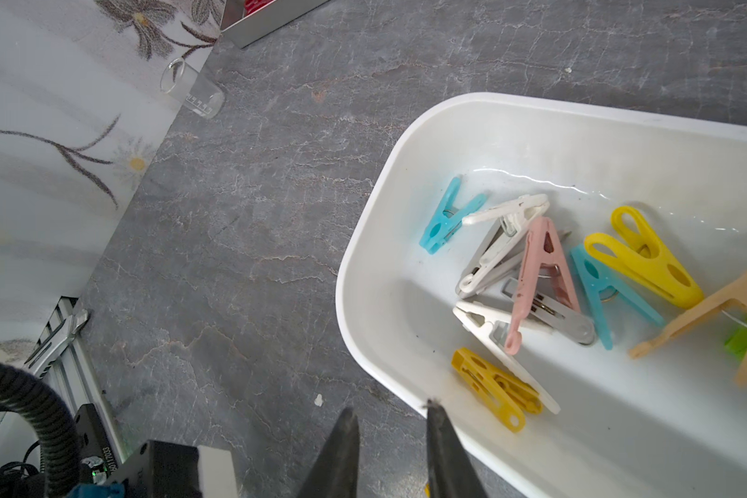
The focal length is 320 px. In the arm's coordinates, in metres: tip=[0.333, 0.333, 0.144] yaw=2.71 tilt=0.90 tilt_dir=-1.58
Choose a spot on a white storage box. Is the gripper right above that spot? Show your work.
White storage box: pixel (667, 451)
Where the gripper would land: (468, 399)
Offset right in the picture: about 0.091 m
Offset up in the picture: about -0.021 m
Picture right, in the arm's axes = (cos(yaw), sin(yaw)) = (cos(2.71), sin(2.71)) = (-0.908, 0.418)
Picture up, in the arm's axes = (-sin(yaw), cos(yaw)) = (-0.418, -0.908)
Move = offset right * picture right + offset up * picture up = 0.091 * (-0.908, 0.418) + (-0.021) * (-0.418, -0.908) = (-0.074, 0.057) m
Target = tip + move = (0.333, 0.333) + (-0.074, 0.057) = (0.259, 0.390) m
Length of the move = sqrt((-0.074)^2 + 0.057^2) = 0.093 m
Lined up (within 0.02 m)? 0.093 >= 0.02, so no
